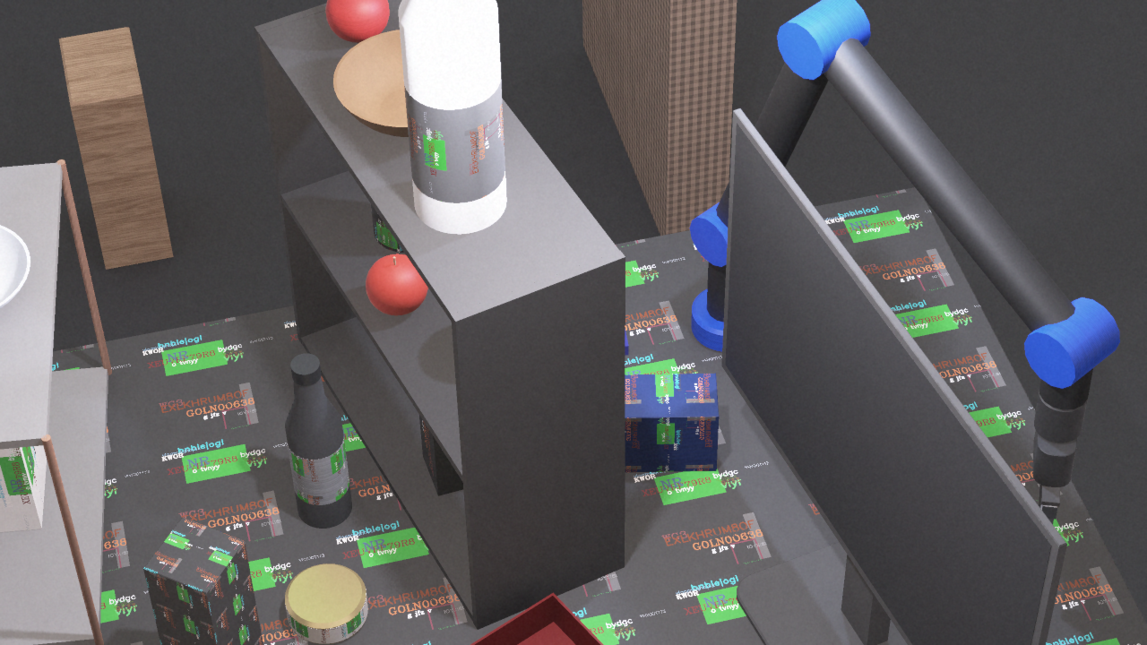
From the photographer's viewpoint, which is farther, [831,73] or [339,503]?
[339,503]

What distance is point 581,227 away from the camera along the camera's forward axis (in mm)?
2280

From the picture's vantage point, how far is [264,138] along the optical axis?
426.2 centimetres

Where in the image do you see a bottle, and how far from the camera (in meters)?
(316, 449), 2.536 meters

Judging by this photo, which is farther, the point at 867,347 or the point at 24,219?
the point at 24,219

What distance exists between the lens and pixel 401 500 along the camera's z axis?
264.5cm

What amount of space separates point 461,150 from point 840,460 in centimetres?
49.8

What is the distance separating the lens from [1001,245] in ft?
7.704

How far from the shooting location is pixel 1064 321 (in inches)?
91.98

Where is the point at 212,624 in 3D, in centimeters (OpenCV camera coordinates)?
(-35.2, 29.5, 236.2)

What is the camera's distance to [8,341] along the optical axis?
93.61 inches

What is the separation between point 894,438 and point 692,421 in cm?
42.5

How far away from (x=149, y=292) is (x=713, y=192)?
0.947 meters

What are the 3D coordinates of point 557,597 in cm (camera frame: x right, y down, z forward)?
(-1.6, 28.5, 250.1)

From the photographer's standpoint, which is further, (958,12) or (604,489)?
(958,12)

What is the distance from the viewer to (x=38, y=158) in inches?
166.73

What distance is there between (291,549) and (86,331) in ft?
4.713

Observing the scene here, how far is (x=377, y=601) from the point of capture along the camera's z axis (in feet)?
8.403
